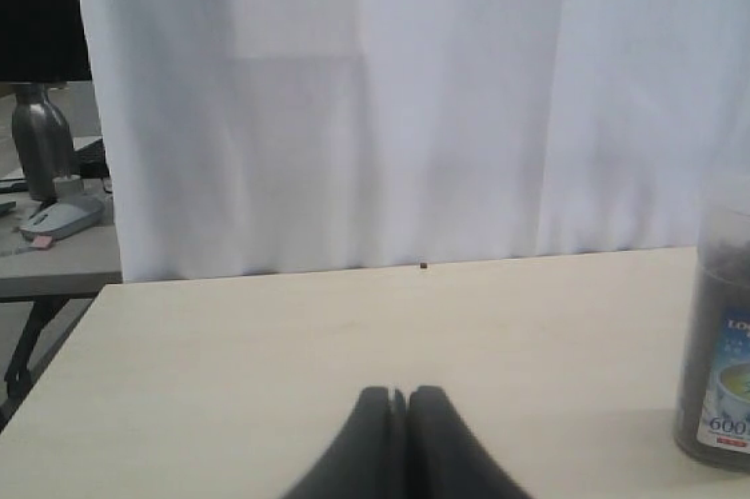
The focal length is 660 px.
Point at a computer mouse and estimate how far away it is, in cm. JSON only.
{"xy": [74, 212], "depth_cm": 89.3}
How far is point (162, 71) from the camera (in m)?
0.581
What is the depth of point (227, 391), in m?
0.501
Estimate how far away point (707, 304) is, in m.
0.375
